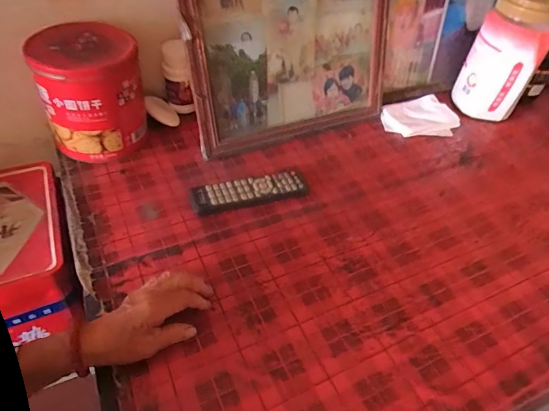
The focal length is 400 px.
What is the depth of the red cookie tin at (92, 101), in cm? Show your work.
Opposite edges: (87, 21), (87, 162)
True span across the line of sight: about 21.6 cm
Apparent span = 162 - 21 = 141 px
Distance from the camera = focal length * true span / apparent span = 400 * 21.6 / 141 = 61.3 cm
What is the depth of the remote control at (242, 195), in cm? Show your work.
Opposite edges: (191, 203), (305, 180)
True span across the line of sight: about 17.8 cm
Apparent span = sqrt((305 - 191)^2 + (203 - 180)^2) = 116 px
Distance from the camera = focal length * true span / apparent span = 400 * 17.8 / 116 = 61.4 cm
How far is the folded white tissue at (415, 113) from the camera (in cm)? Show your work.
Opposite edges: (380, 119), (459, 117)
True span across the line of sight: about 16.1 cm
Apparent span = sqrt((459 - 380)^2 + (119 - 117)^2) = 79 px
Distance from the camera = focal length * true span / apparent span = 400 * 16.1 / 79 = 81.5 cm
